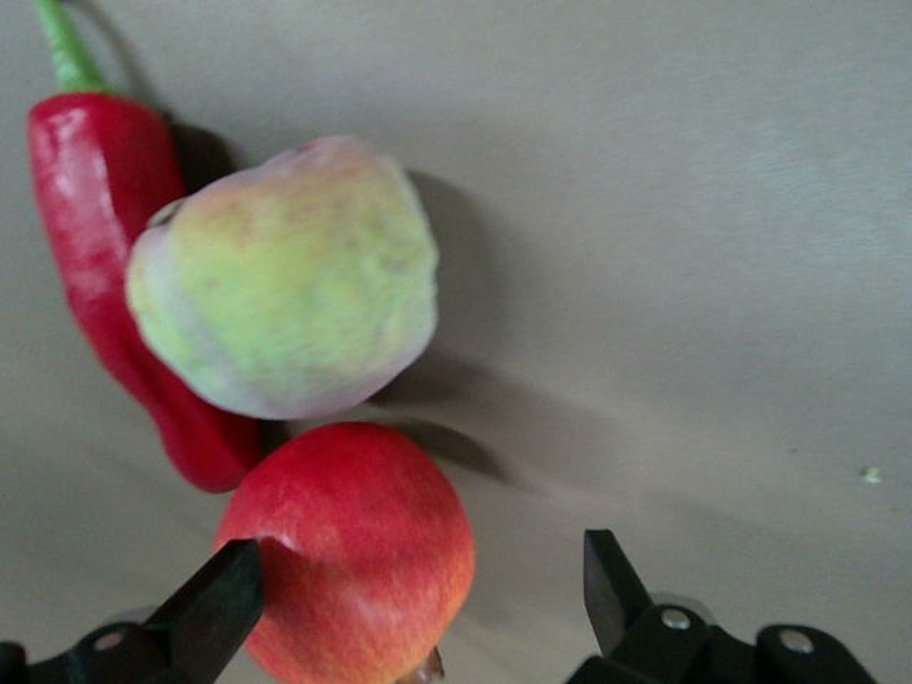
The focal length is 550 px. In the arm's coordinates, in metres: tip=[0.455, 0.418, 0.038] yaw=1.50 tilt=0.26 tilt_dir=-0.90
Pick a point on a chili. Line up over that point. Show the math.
Chili: at (106, 171)
Spot straight below the gripper: (423, 545)
Error right in the image ≈ -0.085 m
Error up in the image ≈ 0.107 m
Image right, in the arm's axes = (cos(yaw), sin(yaw)) = (cos(1.50), sin(1.50)) = (0.071, 0.997)
Image up, in the arm's axes = (-sin(yaw), cos(yaw)) = (-0.997, 0.071)
Move = error right * image right + error up * image up = -0.085 * (0.071, 0.997) + 0.107 * (-0.997, 0.071) = (-0.113, -0.077) m
New position = tip + move = (0.455, 0.418) + (-0.113, -0.077) = (0.342, 0.341) m
Distance to move = sqrt((-0.113)^2 + (-0.077)^2) = 0.137 m
Lined up to begin with (within 0.02 m)? 0.137 >= 0.02, so no
